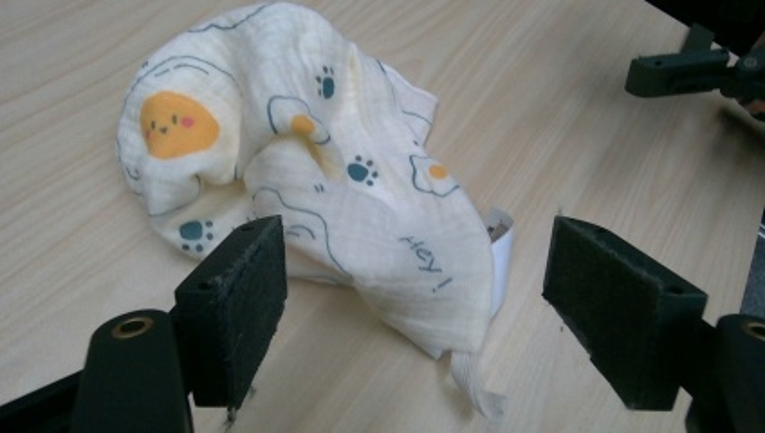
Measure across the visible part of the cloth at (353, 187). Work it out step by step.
True span ≈ 17.3 cm
Endpoints: (139, 73), (492, 262)
Span in the image = √((492 - 139)² + (262 - 73)²) = 400 px
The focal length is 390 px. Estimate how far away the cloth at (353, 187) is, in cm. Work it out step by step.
Depth = focal length · true span / span in the image = 390 · 17.3 / 400 = 16.9 cm
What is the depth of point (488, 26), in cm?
28.9
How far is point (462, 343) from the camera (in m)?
0.17
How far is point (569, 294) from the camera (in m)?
0.09
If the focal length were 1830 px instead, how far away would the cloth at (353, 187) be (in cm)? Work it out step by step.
Depth = focal length · true span / span in the image = 1830 · 17.3 / 400 = 79.1 cm
